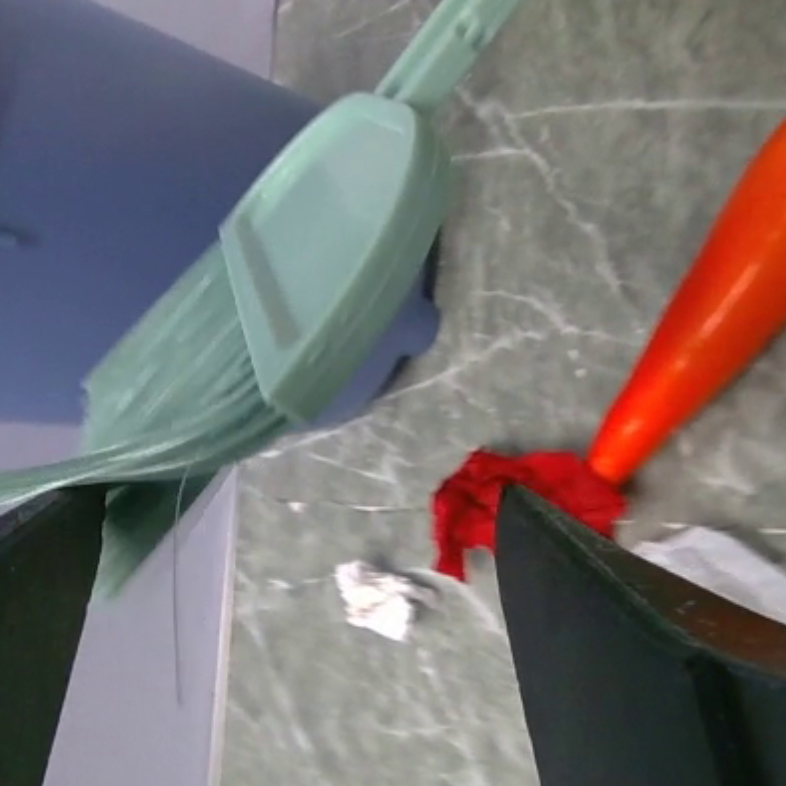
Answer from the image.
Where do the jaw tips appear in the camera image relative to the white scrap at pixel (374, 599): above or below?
The jaw tips appear above the white scrap at pixel (374, 599) in the camera image.
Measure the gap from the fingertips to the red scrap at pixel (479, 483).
It measures 9.9 in.
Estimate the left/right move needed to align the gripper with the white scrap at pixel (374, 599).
I'd say 1.2 in to the right.
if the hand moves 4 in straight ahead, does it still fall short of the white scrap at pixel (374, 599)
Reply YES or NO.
YES.
